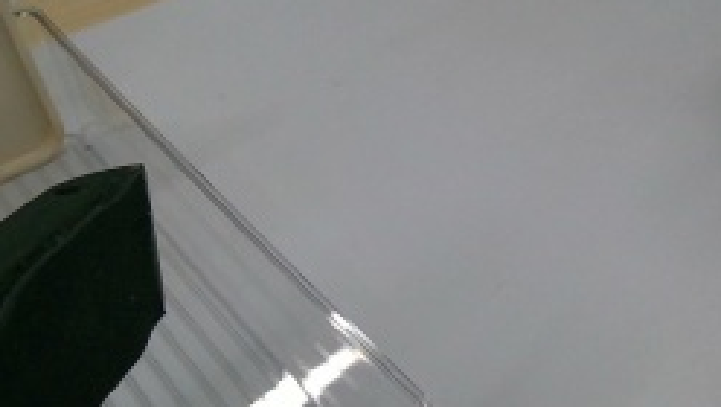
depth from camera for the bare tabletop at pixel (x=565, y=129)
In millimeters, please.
347 mm.
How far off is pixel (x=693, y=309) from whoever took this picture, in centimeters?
26.7 cm, roughly.
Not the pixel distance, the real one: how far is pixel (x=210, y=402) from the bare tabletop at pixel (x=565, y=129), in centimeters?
Around 23.2 cm.
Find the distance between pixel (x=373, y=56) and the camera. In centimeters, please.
Estimated at 38.9 cm.
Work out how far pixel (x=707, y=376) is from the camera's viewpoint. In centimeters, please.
Roughly 24.6 cm from the viewpoint.
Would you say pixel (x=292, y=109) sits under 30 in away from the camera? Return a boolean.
true
